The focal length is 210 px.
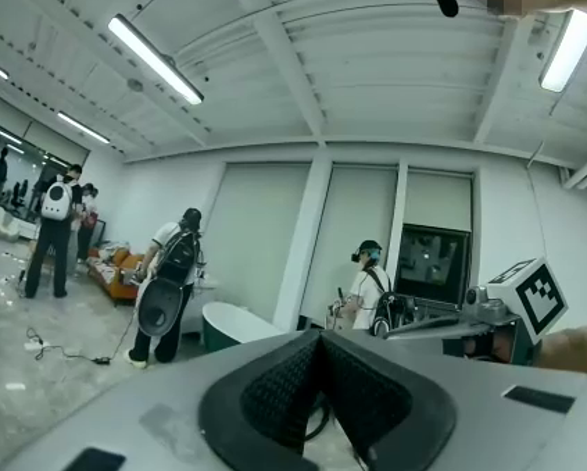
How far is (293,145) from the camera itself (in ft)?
8.74

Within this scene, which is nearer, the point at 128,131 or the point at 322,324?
the point at 322,324

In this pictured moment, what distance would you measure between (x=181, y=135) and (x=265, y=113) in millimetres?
1960

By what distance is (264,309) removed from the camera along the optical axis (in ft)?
7.90

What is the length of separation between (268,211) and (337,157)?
112.0 centimetres

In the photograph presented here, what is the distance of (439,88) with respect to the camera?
4.350ft

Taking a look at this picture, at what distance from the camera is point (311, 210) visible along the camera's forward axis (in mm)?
2317

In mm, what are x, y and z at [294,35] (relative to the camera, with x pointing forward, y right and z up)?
(1298, -27, 1605)

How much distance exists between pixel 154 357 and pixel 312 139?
9.485 ft

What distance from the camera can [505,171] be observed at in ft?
4.85

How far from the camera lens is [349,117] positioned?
2.08 m

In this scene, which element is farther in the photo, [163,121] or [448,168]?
[163,121]

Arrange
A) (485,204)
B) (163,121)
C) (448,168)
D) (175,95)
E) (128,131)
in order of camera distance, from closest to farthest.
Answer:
(485,204), (448,168), (175,95), (163,121), (128,131)

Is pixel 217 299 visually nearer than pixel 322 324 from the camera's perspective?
No

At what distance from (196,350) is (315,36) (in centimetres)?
328.6

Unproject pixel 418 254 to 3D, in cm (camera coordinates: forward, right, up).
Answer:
(193.8, 127.8, -20.9)

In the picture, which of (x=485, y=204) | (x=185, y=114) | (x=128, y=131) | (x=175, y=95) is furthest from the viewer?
(x=128, y=131)

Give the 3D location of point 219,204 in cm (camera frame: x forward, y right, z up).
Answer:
(314.2, -113.0, 46.2)

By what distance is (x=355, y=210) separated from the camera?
228.3cm

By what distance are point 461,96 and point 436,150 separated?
25.18 inches

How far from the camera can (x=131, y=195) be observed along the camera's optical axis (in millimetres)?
4218

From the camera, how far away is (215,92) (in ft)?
7.04

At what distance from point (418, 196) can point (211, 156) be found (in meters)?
3.16
